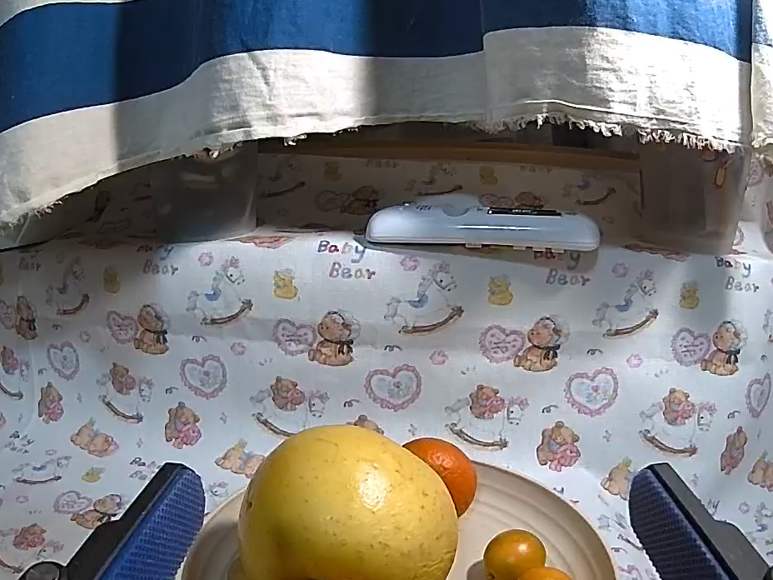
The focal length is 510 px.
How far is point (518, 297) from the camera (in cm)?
30.8
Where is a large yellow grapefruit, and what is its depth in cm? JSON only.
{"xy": [346, 521], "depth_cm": 15.6}
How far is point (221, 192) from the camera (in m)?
0.324
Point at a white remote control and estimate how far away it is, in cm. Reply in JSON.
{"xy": [434, 220], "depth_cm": 29.8}
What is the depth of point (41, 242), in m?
0.336
